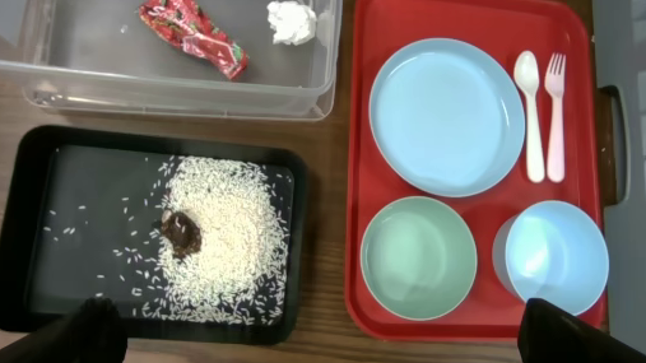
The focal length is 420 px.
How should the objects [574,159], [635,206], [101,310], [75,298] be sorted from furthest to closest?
[574,159], [635,206], [75,298], [101,310]

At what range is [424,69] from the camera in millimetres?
481

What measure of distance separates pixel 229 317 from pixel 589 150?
453 mm

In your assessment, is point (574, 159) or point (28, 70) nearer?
point (28, 70)

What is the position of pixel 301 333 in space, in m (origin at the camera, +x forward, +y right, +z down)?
(0.423, -0.022, 0.155)

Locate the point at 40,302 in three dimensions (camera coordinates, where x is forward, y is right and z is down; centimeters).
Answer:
(39.2, -27.0, 11.5)

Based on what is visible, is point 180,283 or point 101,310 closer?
point 101,310

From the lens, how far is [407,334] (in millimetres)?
425

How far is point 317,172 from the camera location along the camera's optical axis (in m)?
0.452

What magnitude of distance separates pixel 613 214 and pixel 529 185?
105 mm

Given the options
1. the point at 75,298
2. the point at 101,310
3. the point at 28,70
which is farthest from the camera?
the point at 75,298

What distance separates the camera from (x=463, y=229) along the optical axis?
41.9 centimetres

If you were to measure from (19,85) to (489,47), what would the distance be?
527mm

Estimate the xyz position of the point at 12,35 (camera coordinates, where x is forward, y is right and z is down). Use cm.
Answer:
(39.2, -30.0, -14.1)

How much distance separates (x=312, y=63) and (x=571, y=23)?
0.336 m

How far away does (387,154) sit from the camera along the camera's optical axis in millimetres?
450

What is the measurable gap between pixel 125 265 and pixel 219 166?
13.4cm

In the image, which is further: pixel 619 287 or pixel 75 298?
pixel 619 287

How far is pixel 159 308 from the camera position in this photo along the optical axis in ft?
1.330

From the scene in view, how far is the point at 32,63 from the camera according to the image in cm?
42.0

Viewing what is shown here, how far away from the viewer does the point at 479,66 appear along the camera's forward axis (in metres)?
0.486

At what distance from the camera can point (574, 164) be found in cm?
49.6

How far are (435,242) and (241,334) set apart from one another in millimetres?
221
